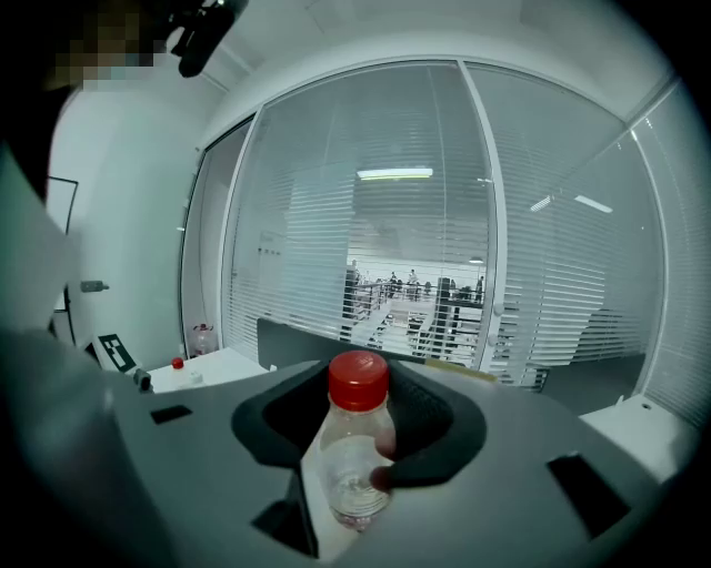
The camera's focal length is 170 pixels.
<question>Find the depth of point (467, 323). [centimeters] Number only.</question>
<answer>46.1</answer>
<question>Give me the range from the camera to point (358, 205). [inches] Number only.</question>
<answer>22.8</answer>
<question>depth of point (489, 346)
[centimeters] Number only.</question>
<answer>40.0</answer>
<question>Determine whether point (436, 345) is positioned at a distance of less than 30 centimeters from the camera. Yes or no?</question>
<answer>no</answer>
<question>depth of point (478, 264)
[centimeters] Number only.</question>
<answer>44.7</answer>
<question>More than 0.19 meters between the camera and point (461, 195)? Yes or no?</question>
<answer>yes</answer>
